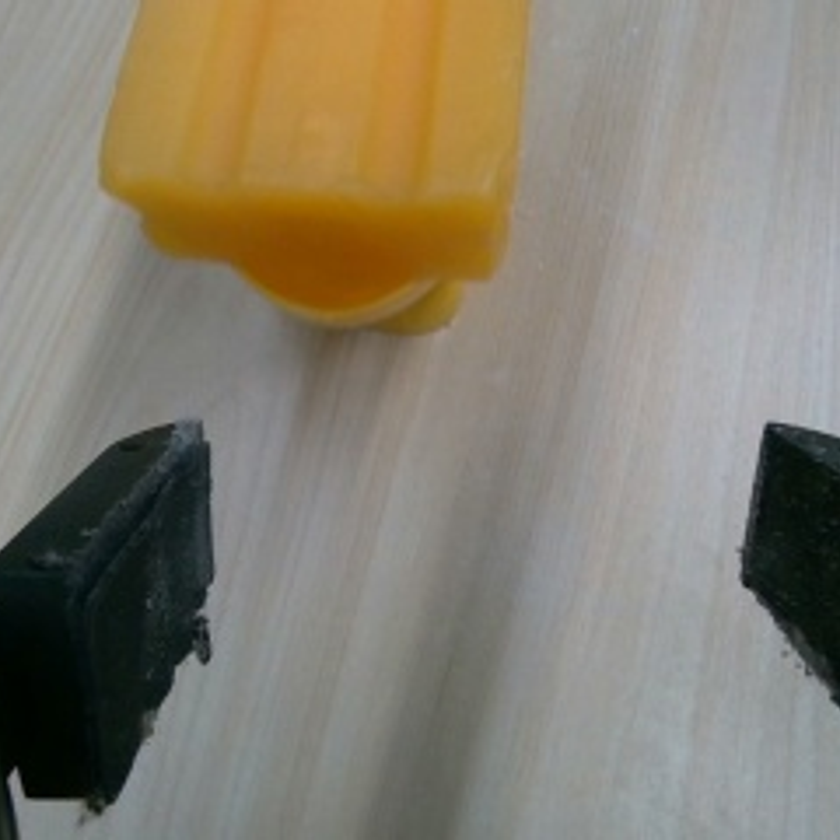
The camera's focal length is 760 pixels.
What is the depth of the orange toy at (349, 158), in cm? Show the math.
Actual size ≈ 6.8 cm
Endpoints: (104, 138), (516, 172)
Apparent size = √((516 − 104)² + (172 − 138)²) = 413 px
Depth = focal length × actual size / apparent size = 760 × 6.8 / 413 = 12.5 cm
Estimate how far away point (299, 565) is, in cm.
19.1
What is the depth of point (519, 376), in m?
0.203
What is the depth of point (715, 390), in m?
0.199
